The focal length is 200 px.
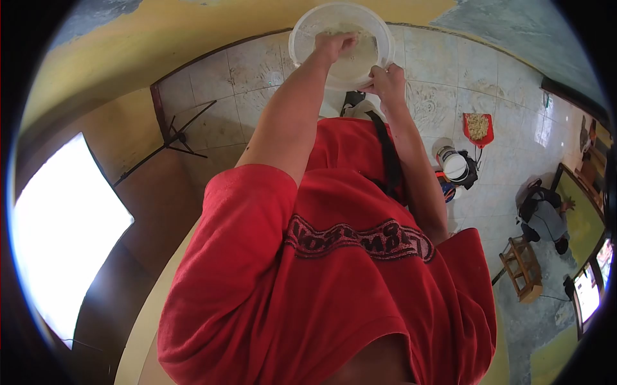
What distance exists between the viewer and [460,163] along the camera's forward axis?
41.17 inches

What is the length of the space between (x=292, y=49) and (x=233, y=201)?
0.35 meters

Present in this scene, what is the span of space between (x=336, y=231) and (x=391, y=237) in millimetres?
65

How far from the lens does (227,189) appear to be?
0.18 metres

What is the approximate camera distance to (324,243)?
219 mm

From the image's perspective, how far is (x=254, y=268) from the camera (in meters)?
0.15

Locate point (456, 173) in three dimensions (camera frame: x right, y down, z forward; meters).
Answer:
(0.932, -0.135, 1.072)

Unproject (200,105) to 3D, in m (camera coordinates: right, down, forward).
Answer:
(-0.903, -0.692, 1.239)

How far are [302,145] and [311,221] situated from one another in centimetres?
9.4

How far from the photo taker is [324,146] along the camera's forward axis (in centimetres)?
37.8

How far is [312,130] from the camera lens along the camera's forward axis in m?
0.25

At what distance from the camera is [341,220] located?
0.24 metres

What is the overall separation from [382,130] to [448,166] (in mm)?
983

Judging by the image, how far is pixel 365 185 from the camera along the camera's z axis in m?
0.27

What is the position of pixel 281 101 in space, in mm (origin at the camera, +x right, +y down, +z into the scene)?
(-44, -115, 224)

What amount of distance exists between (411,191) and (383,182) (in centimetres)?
6.0

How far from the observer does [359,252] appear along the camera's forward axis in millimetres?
190
